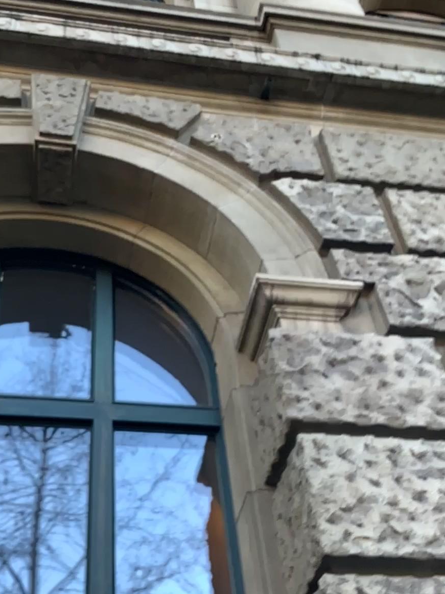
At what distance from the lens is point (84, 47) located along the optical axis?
4228mm

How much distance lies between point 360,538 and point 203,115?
95.5 inches

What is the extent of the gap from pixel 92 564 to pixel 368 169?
228 cm

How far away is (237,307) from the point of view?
360 cm

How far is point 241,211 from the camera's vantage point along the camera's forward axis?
12.0ft

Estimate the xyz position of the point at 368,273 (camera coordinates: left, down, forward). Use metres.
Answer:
(-0.60, -0.10, 3.41)

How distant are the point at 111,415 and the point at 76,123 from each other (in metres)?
1.47

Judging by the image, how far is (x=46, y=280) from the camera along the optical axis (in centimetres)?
427

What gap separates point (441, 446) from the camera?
8.98 ft

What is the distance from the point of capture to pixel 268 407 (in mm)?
3082

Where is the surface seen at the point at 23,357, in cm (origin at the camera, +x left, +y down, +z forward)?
(117, 35, 477)

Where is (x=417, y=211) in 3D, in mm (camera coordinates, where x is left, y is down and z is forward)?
(-888, -385, 3809)

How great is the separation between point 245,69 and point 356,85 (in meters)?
0.61

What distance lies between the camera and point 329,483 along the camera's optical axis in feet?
8.26

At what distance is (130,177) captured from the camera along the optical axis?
3902mm

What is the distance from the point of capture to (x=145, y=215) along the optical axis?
155 inches

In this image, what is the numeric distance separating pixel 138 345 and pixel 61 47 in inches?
63.9

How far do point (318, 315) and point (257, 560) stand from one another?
971mm
